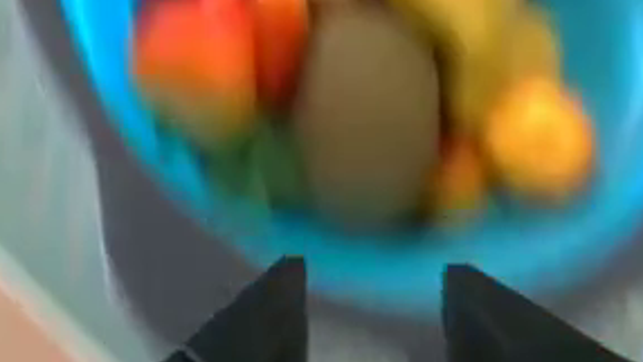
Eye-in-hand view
depth at pixel [376, 331] ... 5.6 inches
pixel [542, 145] / pixel [482, 120] distance ... 0.7 inches
pixel [542, 145] depth estimate ... 7.7 inches
distance between pixel [57, 297] and pixel [185, 172] ... 2.6 inches
pixel [482, 120] depth ... 8.1 inches
pixel [376, 331] / pixel [471, 154] distance ... 3.2 inches
